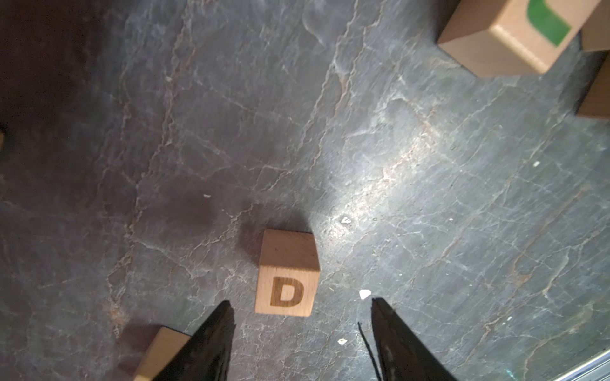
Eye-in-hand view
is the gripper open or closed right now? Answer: it's open
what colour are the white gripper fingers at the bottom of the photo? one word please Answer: black
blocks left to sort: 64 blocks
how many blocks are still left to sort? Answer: there are 64 blocks left to sort.
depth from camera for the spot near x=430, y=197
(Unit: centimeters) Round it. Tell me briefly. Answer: 13 cm or so.
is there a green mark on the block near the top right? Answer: yes, there is
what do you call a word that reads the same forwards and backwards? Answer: it's called a palindrome.
